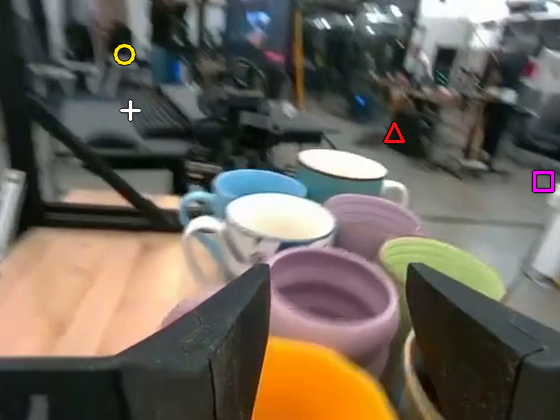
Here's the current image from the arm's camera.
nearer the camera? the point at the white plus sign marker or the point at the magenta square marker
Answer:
the point at the white plus sign marker
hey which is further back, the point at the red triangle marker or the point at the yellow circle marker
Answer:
the point at the red triangle marker
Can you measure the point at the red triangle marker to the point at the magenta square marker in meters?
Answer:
2.04 m
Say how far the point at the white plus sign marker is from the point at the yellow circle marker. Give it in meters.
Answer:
3.46 m
